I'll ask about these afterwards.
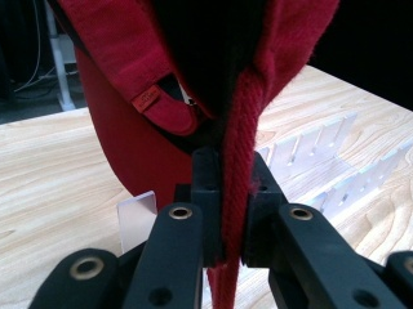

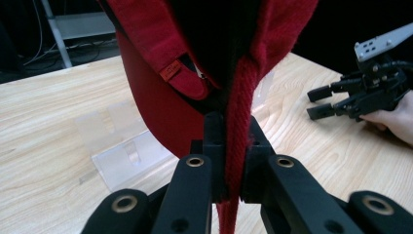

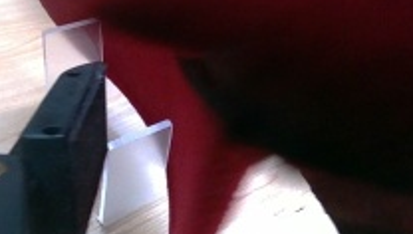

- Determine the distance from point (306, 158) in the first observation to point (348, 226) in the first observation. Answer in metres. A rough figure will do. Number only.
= 0.08
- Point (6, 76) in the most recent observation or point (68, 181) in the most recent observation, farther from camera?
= point (6, 76) in the most recent observation
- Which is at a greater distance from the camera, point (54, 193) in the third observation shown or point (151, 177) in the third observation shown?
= point (151, 177) in the third observation shown
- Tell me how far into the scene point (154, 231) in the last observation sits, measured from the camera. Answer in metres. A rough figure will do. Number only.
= 0.21
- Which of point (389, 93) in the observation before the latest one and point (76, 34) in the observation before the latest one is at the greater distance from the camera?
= point (76, 34) in the observation before the latest one
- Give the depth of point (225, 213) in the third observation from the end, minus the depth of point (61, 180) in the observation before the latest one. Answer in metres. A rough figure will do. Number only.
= -0.17
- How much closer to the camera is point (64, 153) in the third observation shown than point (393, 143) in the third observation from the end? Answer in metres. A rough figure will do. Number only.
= 0.35
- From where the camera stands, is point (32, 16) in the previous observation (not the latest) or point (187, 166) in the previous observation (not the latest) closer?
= point (187, 166) in the previous observation (not the latest)
